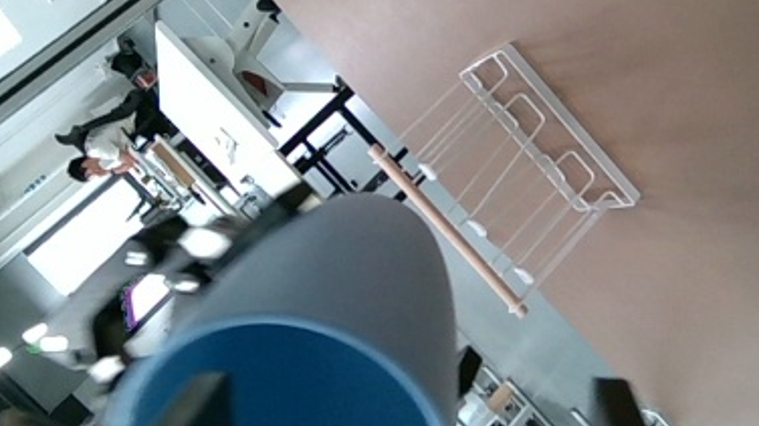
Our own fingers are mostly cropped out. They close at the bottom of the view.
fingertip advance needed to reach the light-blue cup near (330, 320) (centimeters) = 1.5
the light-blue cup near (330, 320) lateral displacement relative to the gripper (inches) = left 0.8
